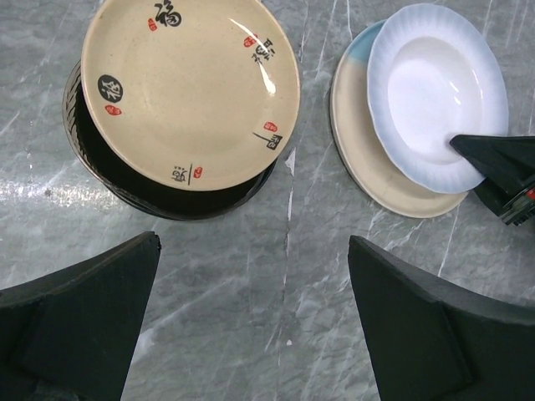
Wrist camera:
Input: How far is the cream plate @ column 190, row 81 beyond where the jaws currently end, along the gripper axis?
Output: ~6 in
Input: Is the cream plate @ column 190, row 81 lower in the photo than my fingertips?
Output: no
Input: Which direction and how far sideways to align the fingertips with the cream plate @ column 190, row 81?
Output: left by 2 in
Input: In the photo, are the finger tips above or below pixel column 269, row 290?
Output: above
